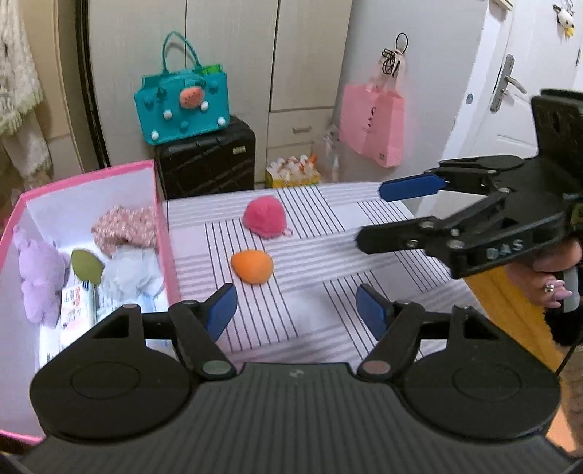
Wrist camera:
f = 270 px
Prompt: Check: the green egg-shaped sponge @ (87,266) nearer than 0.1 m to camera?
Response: no

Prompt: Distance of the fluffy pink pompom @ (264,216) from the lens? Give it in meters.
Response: Depth: 0.354 m.

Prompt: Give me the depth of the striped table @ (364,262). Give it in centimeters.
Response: 36.1 cm from the camera.

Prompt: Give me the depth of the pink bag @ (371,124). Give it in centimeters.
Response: About 94.1 cm.

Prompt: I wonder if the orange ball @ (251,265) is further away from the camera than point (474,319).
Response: yes

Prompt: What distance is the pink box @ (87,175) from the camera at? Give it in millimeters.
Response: Approximately 254 mm.

